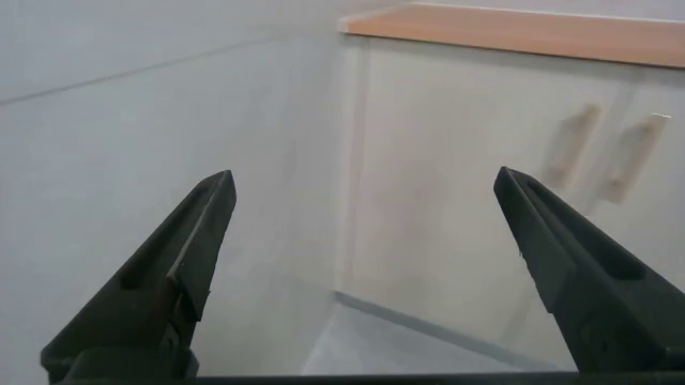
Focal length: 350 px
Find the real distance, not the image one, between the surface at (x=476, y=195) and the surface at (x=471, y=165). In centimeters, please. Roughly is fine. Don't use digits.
six centimetres
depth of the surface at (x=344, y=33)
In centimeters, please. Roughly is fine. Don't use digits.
fifty-nine centimetres
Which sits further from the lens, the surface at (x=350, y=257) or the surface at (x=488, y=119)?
the surface at (x=350, y=257)
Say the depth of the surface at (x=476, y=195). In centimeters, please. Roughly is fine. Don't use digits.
sixty-four centimetres
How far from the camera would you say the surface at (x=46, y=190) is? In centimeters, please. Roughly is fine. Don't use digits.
twenty-three centimetres
